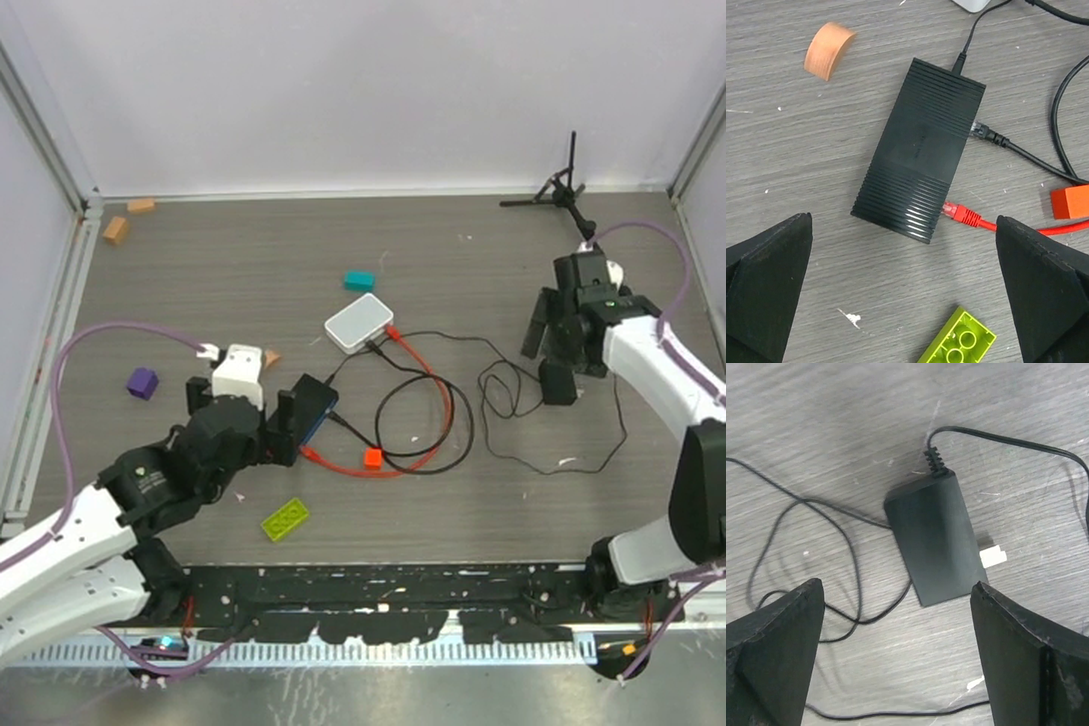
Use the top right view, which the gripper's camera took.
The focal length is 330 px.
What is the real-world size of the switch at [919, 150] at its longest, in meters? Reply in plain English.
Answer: About 0.136 m, I think.
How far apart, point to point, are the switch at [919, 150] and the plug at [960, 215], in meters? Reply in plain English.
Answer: It's about 0.062 m.
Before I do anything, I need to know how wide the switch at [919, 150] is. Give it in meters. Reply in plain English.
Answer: Somewhere near 0.064 m.
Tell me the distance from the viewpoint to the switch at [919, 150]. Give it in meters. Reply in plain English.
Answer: Somewhere near 0.259 m.
